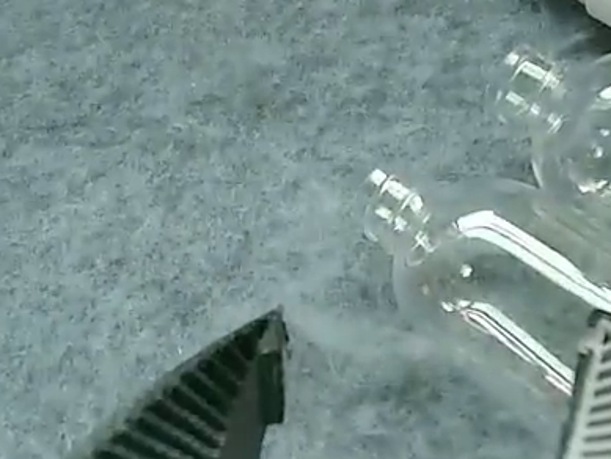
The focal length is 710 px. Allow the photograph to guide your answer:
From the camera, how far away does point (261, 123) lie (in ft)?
0.667

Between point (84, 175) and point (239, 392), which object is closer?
point (239, 392)

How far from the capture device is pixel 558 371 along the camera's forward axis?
0.159m

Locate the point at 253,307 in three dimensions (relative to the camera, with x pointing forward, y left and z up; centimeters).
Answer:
(18.4, 1.3, -2.0)

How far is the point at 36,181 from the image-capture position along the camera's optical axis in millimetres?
217

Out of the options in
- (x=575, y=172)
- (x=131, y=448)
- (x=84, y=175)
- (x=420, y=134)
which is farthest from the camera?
(x=84, y=175)

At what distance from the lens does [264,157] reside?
19.9 cm

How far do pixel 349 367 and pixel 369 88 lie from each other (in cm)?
7.8

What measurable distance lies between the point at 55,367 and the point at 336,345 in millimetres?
78

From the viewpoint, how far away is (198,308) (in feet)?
0.617

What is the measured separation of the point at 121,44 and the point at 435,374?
14.3 centimetres

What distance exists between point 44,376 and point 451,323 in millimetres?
109

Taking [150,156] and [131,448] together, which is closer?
[131,448]

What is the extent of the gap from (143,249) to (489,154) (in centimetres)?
9.7

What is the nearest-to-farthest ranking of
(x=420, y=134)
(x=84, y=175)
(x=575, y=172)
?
(x=575, y=172)
(x=420, y=134)
(x=84, y=175)

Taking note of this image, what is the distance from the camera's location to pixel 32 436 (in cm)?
18.7

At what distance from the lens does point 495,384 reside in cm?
16.2

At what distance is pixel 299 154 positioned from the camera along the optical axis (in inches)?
7.74

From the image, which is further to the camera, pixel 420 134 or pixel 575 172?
pixel 420 134

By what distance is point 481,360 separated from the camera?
16.5 centimetres

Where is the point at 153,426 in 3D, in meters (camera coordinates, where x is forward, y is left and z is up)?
(0.102, 0.022, -0.028)

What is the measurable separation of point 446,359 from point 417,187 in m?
0.045

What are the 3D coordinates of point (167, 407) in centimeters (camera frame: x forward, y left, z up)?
(10.6, 2.1, -2.7)
